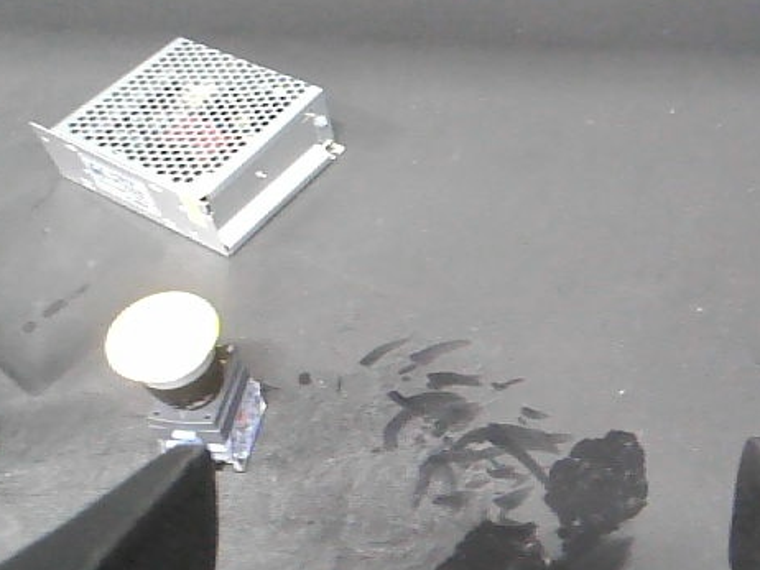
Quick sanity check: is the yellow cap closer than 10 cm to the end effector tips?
no
